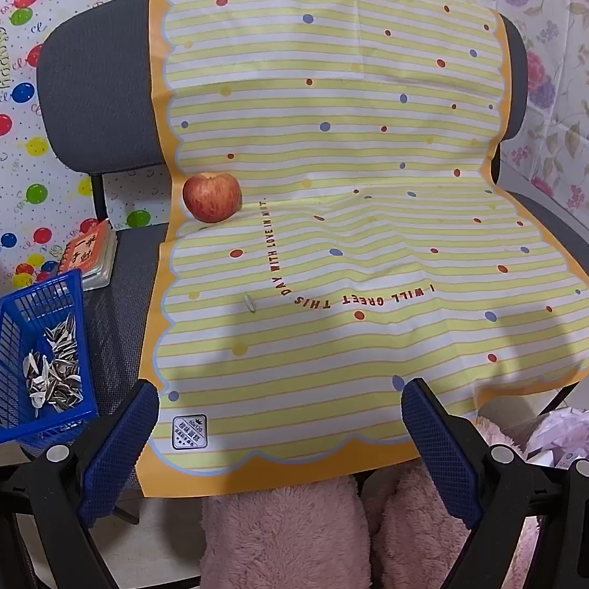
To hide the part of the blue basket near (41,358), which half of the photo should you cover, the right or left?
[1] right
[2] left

[2]

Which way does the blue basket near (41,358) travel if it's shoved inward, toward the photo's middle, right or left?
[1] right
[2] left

[1]

